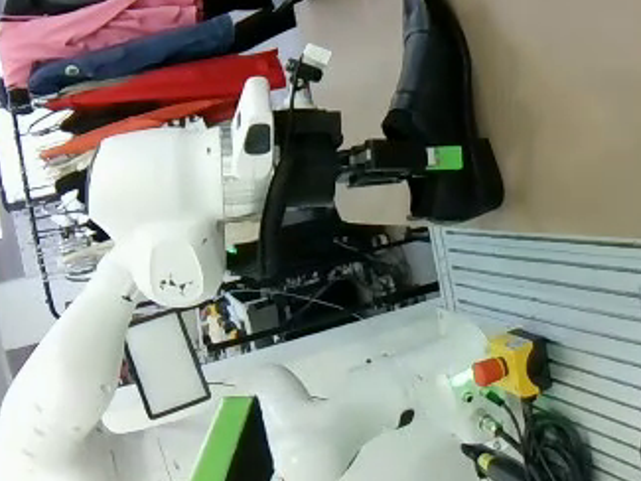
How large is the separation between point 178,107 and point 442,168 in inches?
62.95

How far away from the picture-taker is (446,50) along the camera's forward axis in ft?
2.367

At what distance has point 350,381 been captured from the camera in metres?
1.092

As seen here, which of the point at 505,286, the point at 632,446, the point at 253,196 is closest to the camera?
the point at 253,196

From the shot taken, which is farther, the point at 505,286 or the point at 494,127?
the point at 505,286

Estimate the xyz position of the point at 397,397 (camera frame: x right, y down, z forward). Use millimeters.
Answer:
(112, 238, 1067)

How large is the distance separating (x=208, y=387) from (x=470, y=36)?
2.886 feet

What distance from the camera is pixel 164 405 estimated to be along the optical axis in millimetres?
1327

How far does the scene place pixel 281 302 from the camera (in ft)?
12.314

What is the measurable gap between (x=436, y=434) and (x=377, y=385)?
29.8 centimetres

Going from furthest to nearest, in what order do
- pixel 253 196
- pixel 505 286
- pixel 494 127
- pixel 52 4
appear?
pixel 52 4
pixel 505 286
pixel 494 127
pixel 253 196

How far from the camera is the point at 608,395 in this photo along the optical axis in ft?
2.809

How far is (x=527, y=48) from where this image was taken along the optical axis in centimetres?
63.1

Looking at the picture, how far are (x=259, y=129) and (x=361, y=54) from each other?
1.414 ft

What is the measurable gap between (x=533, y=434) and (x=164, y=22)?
173.4cm

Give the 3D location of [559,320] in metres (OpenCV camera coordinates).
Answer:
(0.319, 0.111, 0.927)

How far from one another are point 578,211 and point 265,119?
0.963 ft

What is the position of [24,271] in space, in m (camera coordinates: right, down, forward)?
(-2.488, 0.275, 5.675)

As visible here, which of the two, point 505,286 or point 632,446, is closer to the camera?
point 632,446

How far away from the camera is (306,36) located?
1200 millimetres

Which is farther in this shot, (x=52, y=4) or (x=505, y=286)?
(x=52, y=4)

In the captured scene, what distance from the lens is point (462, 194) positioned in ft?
2.390

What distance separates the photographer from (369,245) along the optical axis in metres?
3.533
